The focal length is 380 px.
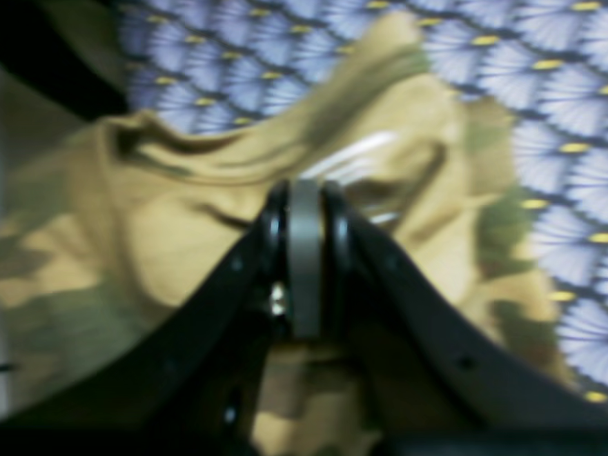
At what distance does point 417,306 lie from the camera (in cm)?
6.8

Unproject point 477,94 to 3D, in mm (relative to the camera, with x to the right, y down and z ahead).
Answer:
(75, -57, 161)

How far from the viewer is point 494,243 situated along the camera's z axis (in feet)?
0.469

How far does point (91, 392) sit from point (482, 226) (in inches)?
5.34

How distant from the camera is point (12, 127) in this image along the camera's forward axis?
1.278m

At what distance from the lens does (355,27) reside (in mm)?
181

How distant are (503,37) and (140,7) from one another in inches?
7.65

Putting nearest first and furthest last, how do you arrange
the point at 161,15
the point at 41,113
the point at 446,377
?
the point at 446,377, the point at 161,15, the point at 41,113

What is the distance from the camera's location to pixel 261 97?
0.190 m

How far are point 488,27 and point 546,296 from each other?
0.117 m

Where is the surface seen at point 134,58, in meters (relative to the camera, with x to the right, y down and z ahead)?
(-0.094, -0.095, 0.216)

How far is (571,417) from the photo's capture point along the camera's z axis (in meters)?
0.046

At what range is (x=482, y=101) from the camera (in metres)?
0.158

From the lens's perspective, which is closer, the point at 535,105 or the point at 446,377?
the point at 446,377

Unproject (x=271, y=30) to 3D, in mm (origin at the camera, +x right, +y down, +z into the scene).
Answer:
(-16, -100, 194)

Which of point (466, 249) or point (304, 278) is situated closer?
point (304, 278)

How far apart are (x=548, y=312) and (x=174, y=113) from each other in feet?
0.645

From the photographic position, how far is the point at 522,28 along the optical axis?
158 millimetres

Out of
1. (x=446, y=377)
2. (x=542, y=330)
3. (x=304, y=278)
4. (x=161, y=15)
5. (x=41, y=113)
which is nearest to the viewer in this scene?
(x=446, y=377)

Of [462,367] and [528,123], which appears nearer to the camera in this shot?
[462,367]

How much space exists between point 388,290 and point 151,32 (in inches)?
8.39

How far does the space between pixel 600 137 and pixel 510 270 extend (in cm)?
6.4

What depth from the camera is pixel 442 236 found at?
0.142 m
